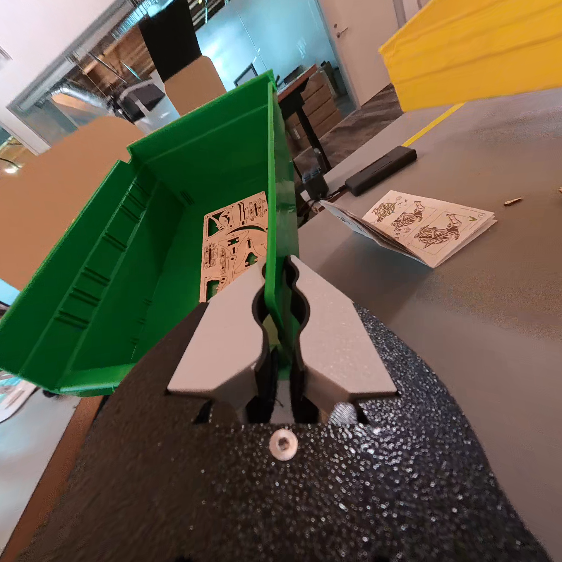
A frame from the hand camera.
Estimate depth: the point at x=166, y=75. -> 1212 mm
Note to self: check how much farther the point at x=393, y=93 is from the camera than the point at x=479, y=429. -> 2962 mm
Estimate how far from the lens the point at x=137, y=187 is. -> 298 mm
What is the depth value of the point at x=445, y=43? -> 295 mm
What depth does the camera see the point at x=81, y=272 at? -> 220 mm
